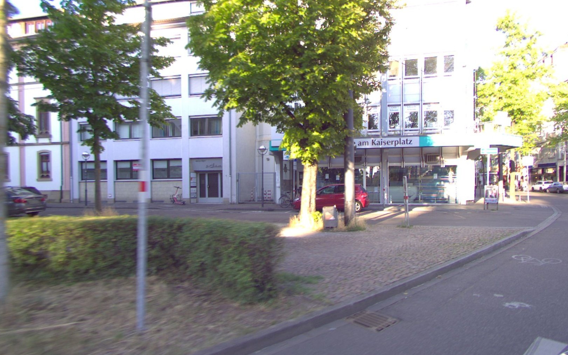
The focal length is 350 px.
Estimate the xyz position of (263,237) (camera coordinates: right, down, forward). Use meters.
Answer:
(-0.56, 1.58, 9.50)

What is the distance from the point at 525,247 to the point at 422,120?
51.0ft

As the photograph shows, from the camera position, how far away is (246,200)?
26.3 meters

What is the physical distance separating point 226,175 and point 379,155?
413 inches

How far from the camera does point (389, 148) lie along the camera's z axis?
20243 mm

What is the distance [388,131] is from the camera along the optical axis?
2248 centimetres

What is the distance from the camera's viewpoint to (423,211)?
55.1ft

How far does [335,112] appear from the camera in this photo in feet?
33.8

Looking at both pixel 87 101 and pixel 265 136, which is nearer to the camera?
pixel 87 101

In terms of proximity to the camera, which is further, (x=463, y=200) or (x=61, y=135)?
(x=61, y=135)

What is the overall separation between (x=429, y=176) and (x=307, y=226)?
17.0 metres

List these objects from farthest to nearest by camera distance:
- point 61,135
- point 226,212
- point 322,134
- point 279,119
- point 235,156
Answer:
point 61,135
point 235,156
point 226,212
point 279,119
point 322,134

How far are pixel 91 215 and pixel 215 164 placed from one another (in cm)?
1215

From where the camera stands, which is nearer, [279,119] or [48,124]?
[279,119]

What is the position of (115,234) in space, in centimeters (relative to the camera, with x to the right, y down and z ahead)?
(-233, 77, 484)

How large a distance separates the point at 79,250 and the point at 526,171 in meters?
64.1

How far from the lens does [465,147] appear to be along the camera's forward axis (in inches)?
811

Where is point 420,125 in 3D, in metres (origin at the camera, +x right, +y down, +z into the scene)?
(8.71, -3.22, 22.14)

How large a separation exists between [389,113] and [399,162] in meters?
5.39

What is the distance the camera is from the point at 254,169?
28485mm

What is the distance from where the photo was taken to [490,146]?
60.8 feet

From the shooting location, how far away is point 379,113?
22.8 metres

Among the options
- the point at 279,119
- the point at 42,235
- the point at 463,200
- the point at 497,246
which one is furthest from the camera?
the point at 463,200
